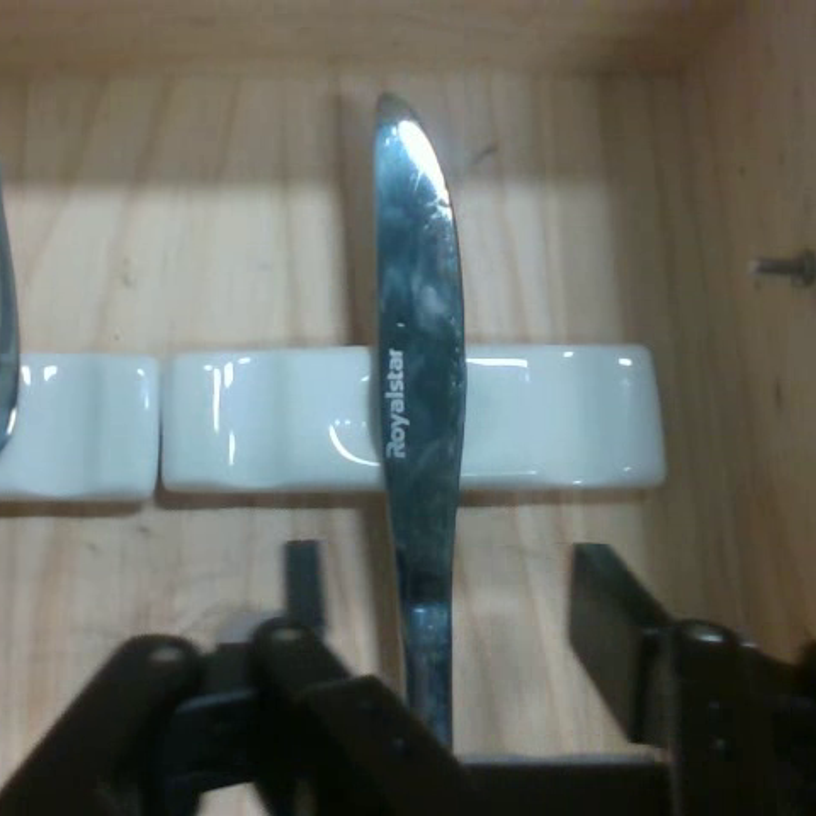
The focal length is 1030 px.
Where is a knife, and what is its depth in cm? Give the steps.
Location: (419, 391)
Edges: (379, 421), (464, 419)
Span in the image = √((464 − 379)² + (421 − 419)²) = 85 px
Actual span ≈ 1.8 cm
Distance from the camera = focal length × actual span / span in the image = 1030 × 1.8 / 85 = 21.8 cm
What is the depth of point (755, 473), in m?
0.224
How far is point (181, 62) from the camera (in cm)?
24.2
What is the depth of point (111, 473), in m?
0.221
